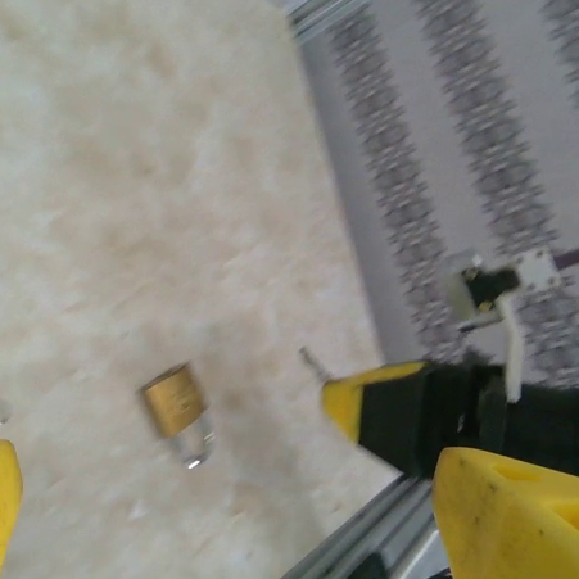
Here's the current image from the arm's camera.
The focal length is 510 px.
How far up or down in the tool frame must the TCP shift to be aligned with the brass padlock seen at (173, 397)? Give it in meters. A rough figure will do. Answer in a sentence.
For the arm to point straight at the brass padlock seen at (173, 397), its up/down shift in the gripper's frame is 0.16m down.
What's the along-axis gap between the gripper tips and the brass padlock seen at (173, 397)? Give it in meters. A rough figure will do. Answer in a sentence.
In the gripper's forward direction, the gap from the tips to the brass padlock seen at (173, 397) measures 0.22m.
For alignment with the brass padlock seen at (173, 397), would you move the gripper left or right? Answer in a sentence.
For alignment with the brass padlock seen at (173, 397), the direction of travel is left.
